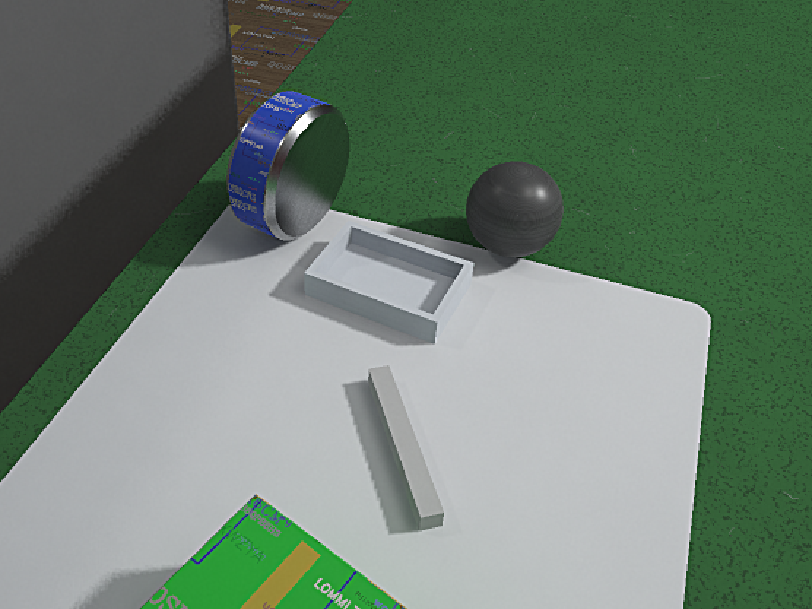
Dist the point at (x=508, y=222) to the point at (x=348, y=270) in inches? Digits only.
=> 3.8
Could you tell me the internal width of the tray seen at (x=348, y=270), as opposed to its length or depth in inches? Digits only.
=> 1.8
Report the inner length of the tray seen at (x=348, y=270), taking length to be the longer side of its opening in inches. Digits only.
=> 2.9
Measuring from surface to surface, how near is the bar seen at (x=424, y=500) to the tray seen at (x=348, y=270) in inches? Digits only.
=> 1.3
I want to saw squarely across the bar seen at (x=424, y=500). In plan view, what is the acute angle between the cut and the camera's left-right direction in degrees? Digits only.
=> 20
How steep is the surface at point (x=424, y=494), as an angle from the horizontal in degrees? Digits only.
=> 0
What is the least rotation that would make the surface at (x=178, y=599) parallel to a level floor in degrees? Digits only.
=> 0
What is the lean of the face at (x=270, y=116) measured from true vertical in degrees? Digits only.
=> 74
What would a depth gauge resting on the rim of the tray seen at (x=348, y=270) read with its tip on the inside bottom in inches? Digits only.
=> 0.5
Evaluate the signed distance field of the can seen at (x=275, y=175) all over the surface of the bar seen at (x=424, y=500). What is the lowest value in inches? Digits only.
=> 4.2
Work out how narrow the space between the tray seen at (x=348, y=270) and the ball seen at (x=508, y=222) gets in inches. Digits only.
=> 0.7
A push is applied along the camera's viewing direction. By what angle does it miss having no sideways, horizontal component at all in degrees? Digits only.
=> 45
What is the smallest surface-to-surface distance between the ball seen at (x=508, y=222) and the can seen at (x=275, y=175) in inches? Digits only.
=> 3.1
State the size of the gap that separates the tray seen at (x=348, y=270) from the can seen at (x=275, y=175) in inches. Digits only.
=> 0.9
